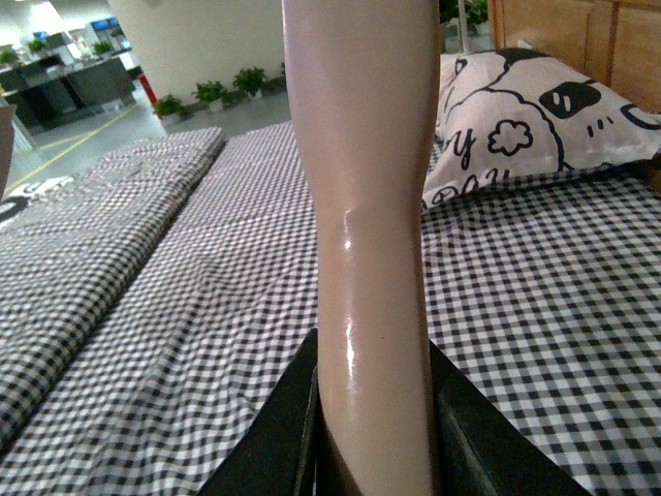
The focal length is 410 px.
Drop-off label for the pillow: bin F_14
how far away is the spot at column 367, row 208 from the camera in this shot
In centimetres, please. Tell me briefly.

9.2 cm from the camera.

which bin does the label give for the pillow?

bin F_14

hey which is further back, the spot at column 414, row 31 or the spot at column 628, row 124
Tell me briefly.

The more distant is the spot at column 628, row 124.

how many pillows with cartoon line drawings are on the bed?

There is one.

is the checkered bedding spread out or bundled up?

It is spread out over the bed.

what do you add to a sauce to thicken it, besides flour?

a cornstarch slurry

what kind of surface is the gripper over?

a bed with checkered bedding

In this picture, how far from the camera is the spot at column 301, row 326? In centimetres, please. Tell me briefly.

I'd say 63.3 cm.

